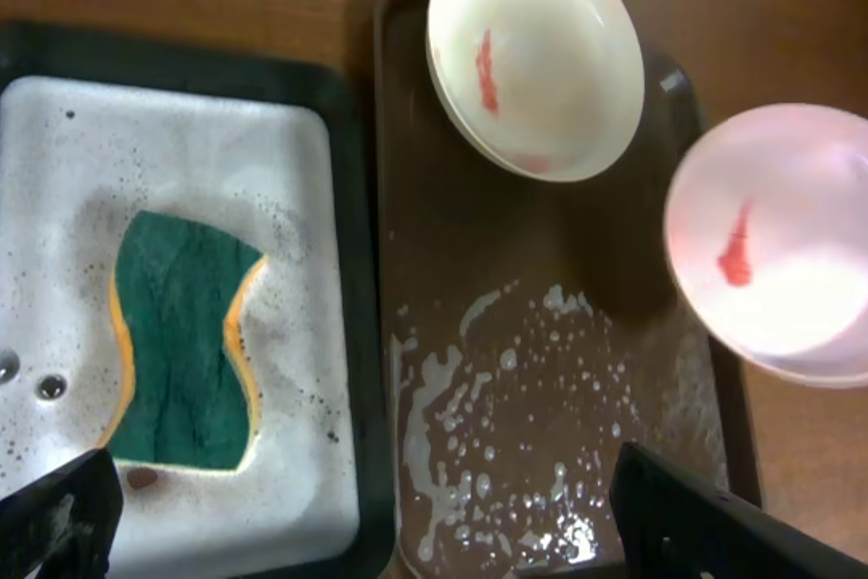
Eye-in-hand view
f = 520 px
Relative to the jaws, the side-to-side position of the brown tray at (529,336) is eleven centimetres right.
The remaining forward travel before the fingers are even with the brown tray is twenty-three centimetres.
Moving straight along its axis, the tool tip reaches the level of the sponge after fourteen centimetres.
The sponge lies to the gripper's left.
